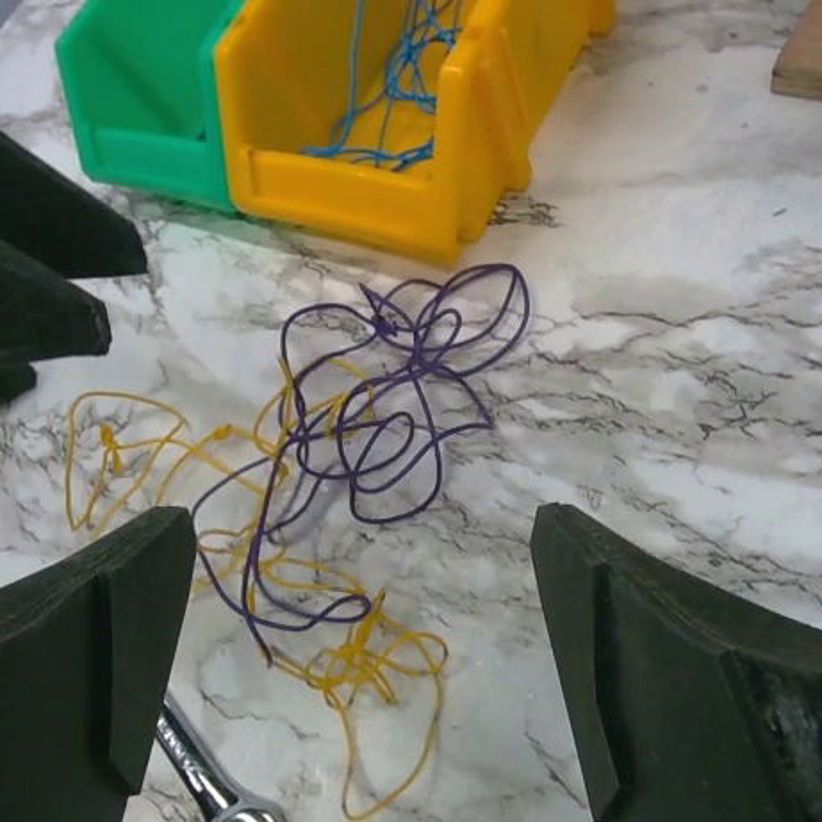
**The yellow bin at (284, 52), relative to the gripper: left side or right side?**
Left

**Along the approach direction, how far is the yellow bin past the fingertips? Answer in millimetres. Roughly is fine.**
243 millimetres

